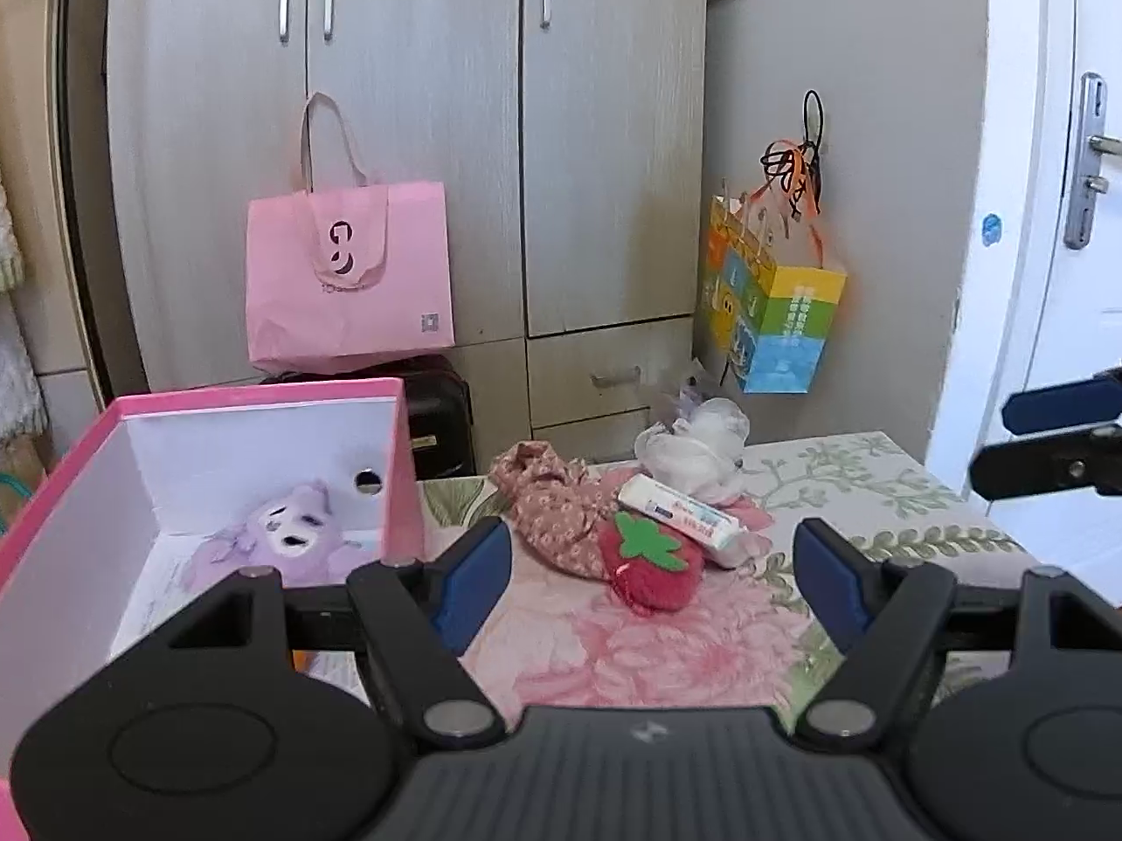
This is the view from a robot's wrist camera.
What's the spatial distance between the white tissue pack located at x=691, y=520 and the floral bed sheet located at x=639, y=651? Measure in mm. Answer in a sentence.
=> The segment joining the white tissue pack located at x=691, y=520 and the floral bed sheet located at x=639, y=651 has a length of 87 mm.
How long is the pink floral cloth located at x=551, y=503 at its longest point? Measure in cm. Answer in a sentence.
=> Measured along its longest side, the pink floral cloth located at x=551, y=503 is about 10.0 cm.
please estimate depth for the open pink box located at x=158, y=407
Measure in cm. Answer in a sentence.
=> The open pink box located at x=158, y=407 appears at a camera distance of 33.4 cm.
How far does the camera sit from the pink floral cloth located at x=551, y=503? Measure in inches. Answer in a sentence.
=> The pink floral cloth located at x=551, y=503 appears at a camera distance of 15.3 in.
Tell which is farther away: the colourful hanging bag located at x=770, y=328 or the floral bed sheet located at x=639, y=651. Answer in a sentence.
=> Checking the colourful hanging bag located at x=770, y=328 against the floral bed sheet located at x=639, y=651, the farther from the camera turns out to be the colourful hanging bag.
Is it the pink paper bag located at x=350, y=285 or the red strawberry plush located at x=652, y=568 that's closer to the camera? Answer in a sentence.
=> Looking at the pink paper bag located at x=350, y=285 and the red strawberry plush located at x=652, y=568, what sits nearer the lens is the red strawberry plush.
